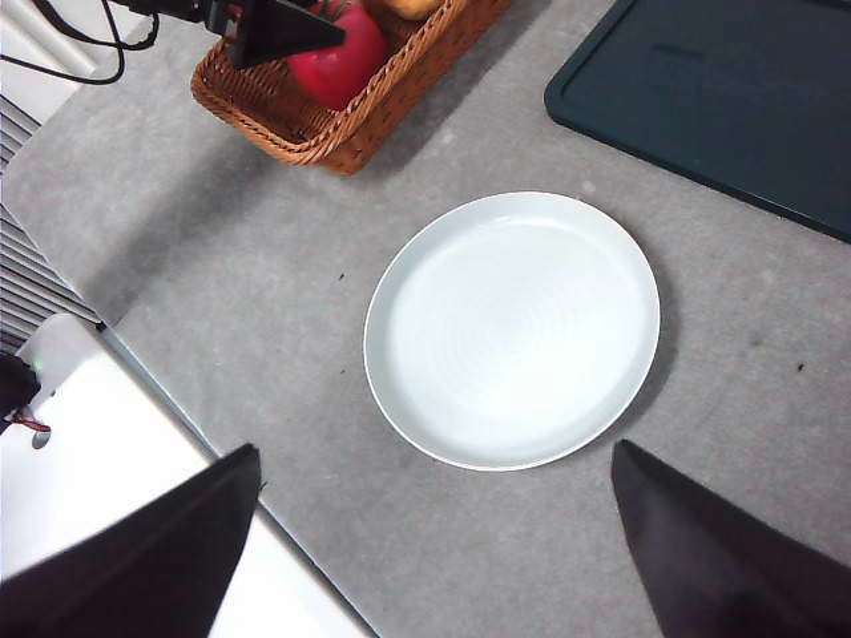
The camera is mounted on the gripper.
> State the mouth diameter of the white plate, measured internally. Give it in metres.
0.18 meters
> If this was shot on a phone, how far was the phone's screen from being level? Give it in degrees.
33 degrees
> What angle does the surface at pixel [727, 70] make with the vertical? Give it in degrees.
89 degrees
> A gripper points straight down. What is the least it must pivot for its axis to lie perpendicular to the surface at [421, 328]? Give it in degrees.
1 degree
